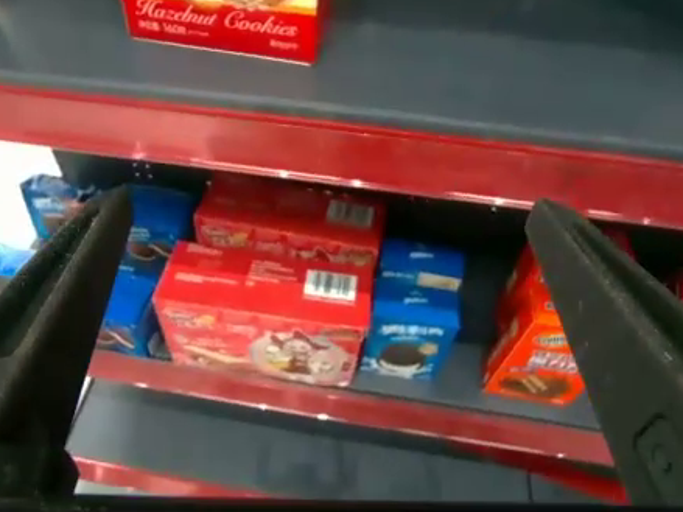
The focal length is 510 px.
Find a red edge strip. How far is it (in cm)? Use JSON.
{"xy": [633, 190], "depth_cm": 30.0}
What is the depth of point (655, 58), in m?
0.38
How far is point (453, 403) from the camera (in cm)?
61.5
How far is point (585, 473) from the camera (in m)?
0.89
